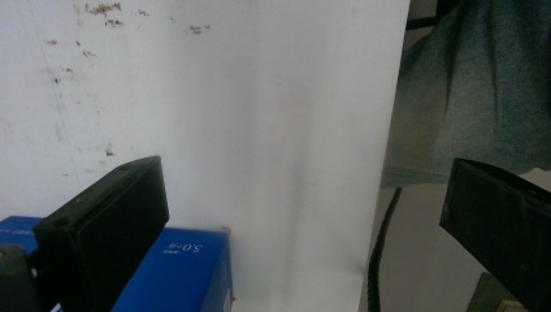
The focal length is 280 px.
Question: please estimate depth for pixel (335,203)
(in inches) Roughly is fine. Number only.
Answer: 11

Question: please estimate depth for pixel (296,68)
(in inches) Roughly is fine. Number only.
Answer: 9

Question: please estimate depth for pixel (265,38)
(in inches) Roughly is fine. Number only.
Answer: 9

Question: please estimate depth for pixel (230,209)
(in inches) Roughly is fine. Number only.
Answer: 11

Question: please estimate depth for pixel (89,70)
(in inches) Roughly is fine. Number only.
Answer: 10

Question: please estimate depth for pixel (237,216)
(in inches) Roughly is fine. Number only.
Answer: 11

